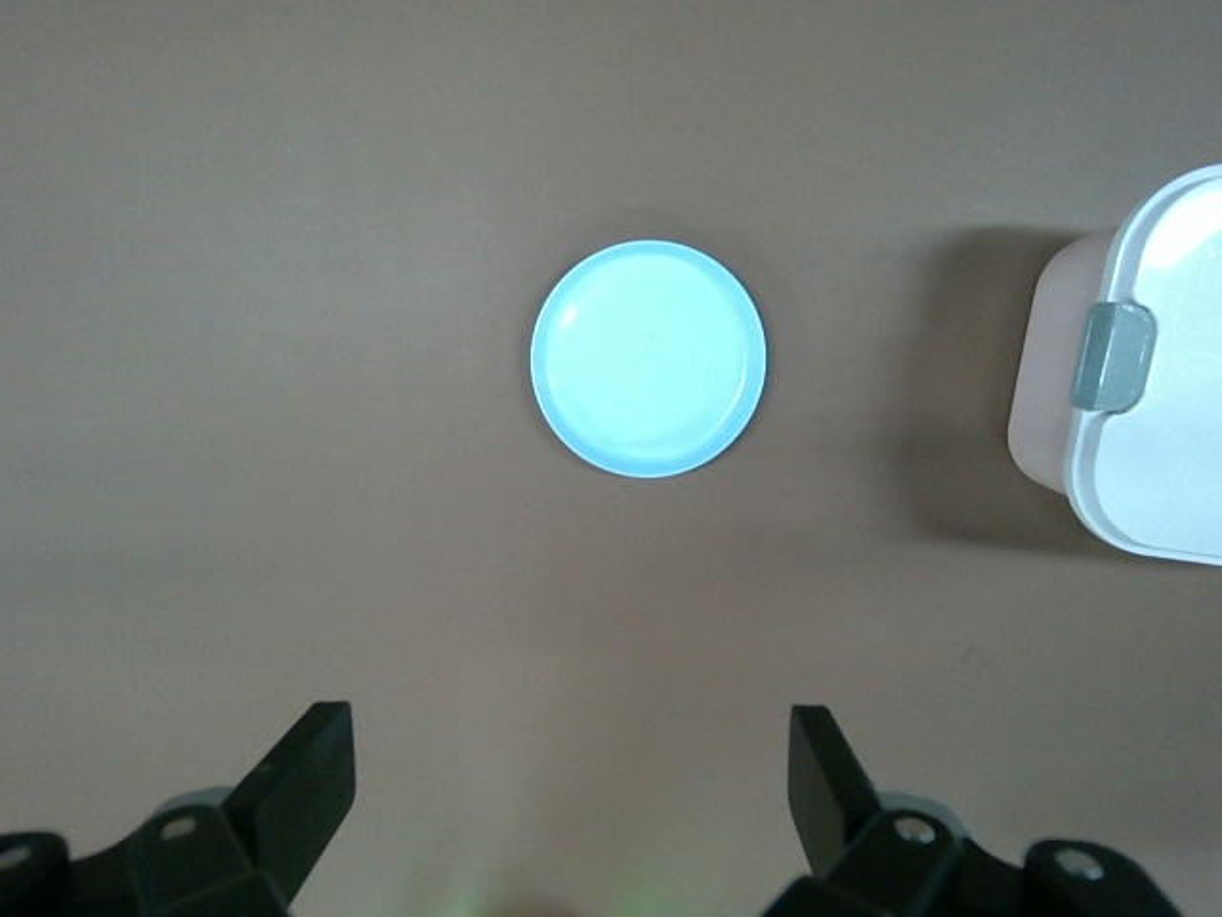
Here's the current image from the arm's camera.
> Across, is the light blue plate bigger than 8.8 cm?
Yes.
